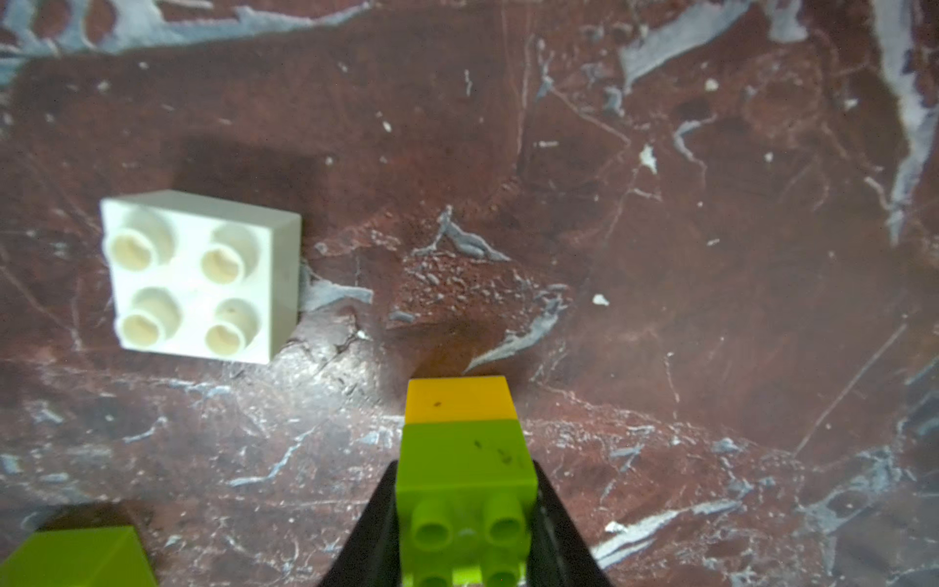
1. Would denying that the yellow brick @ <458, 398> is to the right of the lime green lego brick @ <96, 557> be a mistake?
Yes.
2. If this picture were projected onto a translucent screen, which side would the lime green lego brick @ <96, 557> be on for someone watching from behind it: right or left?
Right.
